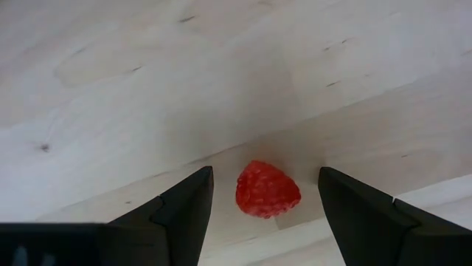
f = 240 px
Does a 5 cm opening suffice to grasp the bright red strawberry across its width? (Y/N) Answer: Y
